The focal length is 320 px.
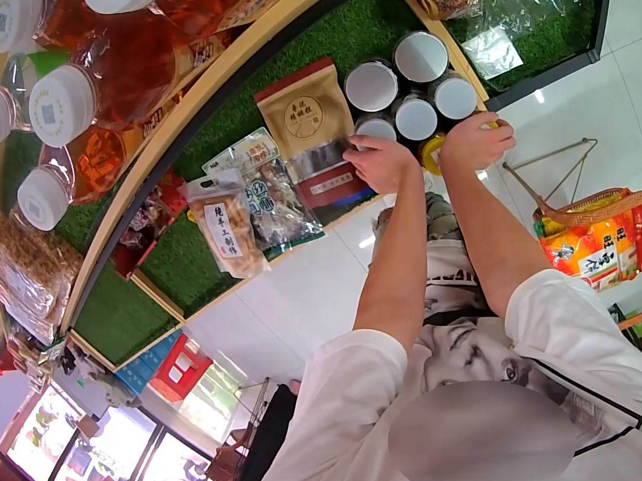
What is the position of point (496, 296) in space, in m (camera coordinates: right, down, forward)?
(0.186, 0.060, 0.306)

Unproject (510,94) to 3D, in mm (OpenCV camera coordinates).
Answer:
(386, -316, 542)

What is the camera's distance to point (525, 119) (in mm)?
1122

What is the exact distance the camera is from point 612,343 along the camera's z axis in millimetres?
174

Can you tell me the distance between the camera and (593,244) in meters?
0.722

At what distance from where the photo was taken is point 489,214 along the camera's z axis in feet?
1.151

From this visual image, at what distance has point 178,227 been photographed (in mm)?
911

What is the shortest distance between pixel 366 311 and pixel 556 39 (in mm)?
754

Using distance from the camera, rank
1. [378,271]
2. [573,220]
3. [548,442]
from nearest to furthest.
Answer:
[548,442] → [378,271] → [573,220]

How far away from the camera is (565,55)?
19.55 inches

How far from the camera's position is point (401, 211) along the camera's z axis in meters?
0.439

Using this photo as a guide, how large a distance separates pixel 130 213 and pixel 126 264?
641 mm

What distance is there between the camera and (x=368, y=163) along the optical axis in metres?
0.537

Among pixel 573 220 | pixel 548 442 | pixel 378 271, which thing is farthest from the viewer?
pixel 573 220

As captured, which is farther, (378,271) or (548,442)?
(378,271)

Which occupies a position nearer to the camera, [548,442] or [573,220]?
[548,442]

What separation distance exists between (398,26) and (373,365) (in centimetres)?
60.7

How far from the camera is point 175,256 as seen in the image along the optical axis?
974mm

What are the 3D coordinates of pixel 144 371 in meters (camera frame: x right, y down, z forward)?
(-1.207, 0.839, 1.789)

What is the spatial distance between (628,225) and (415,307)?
0.892 meters

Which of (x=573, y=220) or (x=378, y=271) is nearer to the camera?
(x=378, y=271)

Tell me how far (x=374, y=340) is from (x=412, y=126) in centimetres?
36.5

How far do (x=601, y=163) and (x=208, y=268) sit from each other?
1.609m
